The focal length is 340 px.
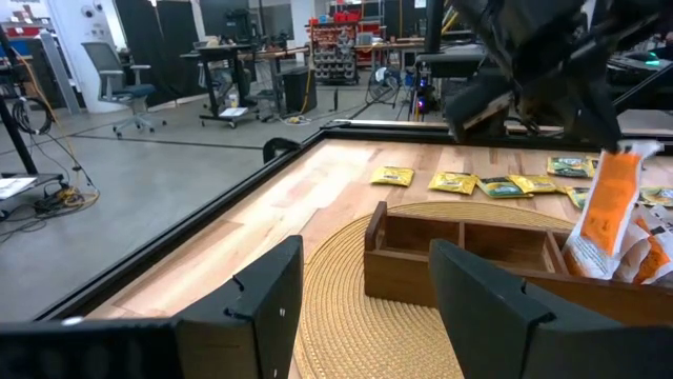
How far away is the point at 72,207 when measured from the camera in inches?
89.91

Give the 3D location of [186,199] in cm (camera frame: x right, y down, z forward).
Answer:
(-101.5, 4.8, 225.6)

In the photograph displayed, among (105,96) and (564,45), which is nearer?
(564,45)

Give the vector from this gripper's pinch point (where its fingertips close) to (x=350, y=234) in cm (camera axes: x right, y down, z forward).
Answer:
(0.3, 3.1, 29.8)

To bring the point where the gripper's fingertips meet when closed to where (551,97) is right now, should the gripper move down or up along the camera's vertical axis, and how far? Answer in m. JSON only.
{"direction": "up", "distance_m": 0.095}

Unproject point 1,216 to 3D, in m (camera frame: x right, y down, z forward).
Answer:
(-2.173, 0.155, 2.170)

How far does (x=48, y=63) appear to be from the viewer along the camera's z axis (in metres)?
3.846

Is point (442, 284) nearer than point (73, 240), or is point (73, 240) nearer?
point (442, 284)

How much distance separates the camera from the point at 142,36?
3.847 meters

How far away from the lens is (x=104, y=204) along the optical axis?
2.273 m

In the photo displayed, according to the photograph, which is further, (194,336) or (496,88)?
(496,88)

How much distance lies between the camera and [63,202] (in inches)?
91.25

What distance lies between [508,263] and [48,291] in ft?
6.382

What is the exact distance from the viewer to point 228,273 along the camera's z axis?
1.160ft

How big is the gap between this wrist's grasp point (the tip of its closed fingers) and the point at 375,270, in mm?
200

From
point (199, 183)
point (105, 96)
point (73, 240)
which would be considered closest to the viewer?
point (73, 240)

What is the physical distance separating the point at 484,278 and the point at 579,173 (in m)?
0.553

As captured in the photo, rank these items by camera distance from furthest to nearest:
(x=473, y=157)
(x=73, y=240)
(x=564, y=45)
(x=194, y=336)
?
1. (x=73, y=240)
2. (x=473, y=157)
3. (x=564, y=45)
4. (x=194, y=336)

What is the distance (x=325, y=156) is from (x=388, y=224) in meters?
0.339

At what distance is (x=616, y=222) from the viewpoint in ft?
0.811

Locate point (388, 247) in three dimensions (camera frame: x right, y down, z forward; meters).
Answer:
(0.052, 0.059, 0.359)

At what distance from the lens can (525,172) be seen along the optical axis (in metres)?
0.541

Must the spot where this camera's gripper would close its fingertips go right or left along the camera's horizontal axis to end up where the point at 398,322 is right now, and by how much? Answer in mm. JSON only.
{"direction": "right", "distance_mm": 37}

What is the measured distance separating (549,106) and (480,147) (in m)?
0.388

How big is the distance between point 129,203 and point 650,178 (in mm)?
2563

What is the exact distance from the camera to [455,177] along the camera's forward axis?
0.537 m

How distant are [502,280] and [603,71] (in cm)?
26.6
